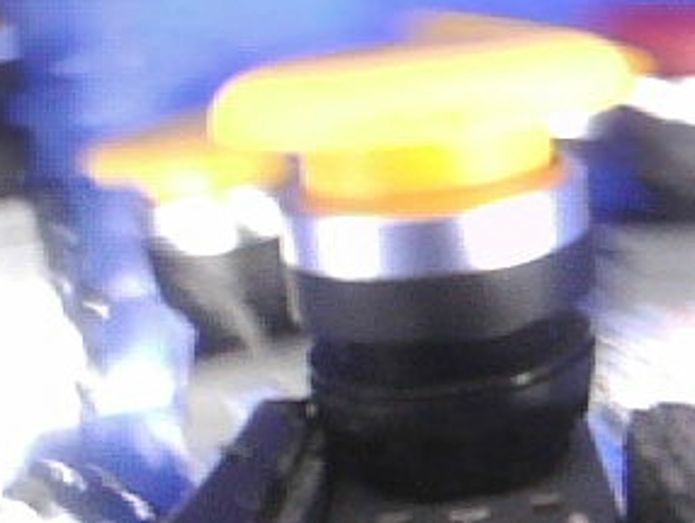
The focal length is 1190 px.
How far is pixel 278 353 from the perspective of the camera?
0.191 meters

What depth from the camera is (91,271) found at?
206mm

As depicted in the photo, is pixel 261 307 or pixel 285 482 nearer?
pixel 285 482

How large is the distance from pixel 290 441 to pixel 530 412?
2.3 cm

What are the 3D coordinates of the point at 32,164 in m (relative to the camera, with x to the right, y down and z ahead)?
(-0.051, -0.016, 0.201)

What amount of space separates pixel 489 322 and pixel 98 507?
0.127 meters

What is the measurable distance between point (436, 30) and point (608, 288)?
2.35 inches

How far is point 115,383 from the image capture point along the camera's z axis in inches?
8.36

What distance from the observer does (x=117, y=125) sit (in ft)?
0.705

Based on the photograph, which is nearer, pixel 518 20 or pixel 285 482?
pixel 285 482

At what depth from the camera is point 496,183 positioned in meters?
0.104

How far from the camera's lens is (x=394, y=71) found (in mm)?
103

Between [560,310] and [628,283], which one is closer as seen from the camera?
[560,310]

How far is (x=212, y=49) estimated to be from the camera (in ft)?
0.709

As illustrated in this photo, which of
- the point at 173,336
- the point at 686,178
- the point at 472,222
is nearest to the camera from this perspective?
the point at 472,222

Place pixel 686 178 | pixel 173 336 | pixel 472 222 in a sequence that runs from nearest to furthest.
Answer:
pixel 472 222 → pixel 686 178 → pixel 173 336

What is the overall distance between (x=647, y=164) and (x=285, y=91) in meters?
0.099

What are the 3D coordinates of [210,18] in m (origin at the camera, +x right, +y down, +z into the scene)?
(-0.024, -0.043, 0.216)

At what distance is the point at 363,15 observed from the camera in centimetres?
21.9

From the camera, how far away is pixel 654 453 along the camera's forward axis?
103 mm

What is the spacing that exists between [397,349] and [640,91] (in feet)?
0.325

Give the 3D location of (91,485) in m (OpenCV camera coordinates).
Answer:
(-0.043, 0.038, 0.213)

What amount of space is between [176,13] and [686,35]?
9.0 cm
